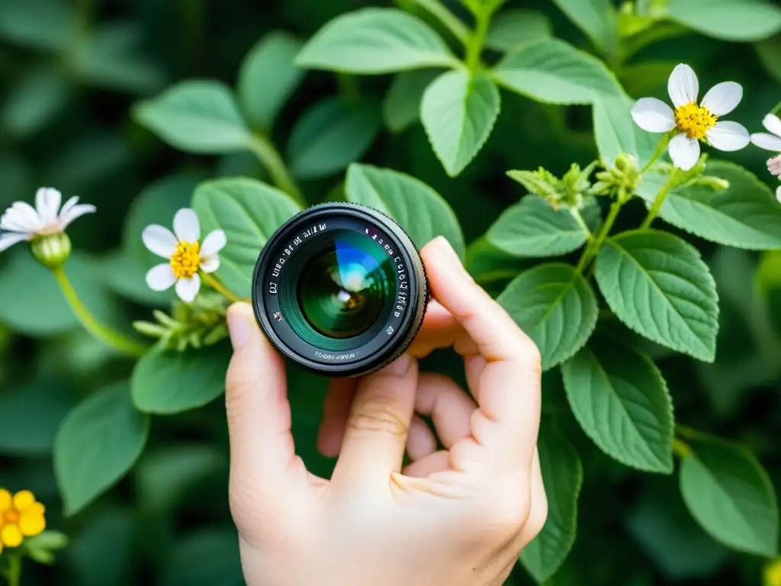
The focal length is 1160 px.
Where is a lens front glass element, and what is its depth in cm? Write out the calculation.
Pixel: (346, 286)
Edge pixels: (323, 335), (368, 237)
Size in pixels = sqrt((368 - 323)^2 + (335 - 237)^2) = 108 px
True size: about 3.8 cm
Distance from the camera = focal length * true size / size in pixels = 1160 * 3.8 / 108 = 40.8 cm
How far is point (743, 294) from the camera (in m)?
0.514
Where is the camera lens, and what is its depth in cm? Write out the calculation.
Pixel: (339, 289)
Edge pixels: (260, 255), (419, 323)
Size in pixels = sqrt((419 - 260)^2 + (323 - 255)^2) = 173 px
True size: about 5.8 cm
Distance from the camera = focal length * true size / size in pixels = 1160 * 5.8 / 173 = 38.9 cm
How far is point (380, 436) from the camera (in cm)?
39.7
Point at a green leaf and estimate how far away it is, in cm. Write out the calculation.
Pixel: (376, 43)
Edge pixels: (303, 46), (445, 42)
Size in pixels = sqrt((445 - 303)^2 + (46 - 42)^2) = 142 px
True size: about 5.5 cm
Distance from the camera = focal length * true size / size in pixels = 1160 * 5.5 / 142 = 44.9 cm
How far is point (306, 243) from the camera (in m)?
0.389
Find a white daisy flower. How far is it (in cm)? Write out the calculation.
Pixel: (692, 117)
Edge pixels: (633, 107), (747, 130)
Size in pixels = sqrt((747 - 633)^2 + (130 - 107)^2) = 116 px
True size: about 3.9 cm
Distance from the camera = focal length * true size / size in pixels = 1160 * 3.9 / 116 = 39.0 cm
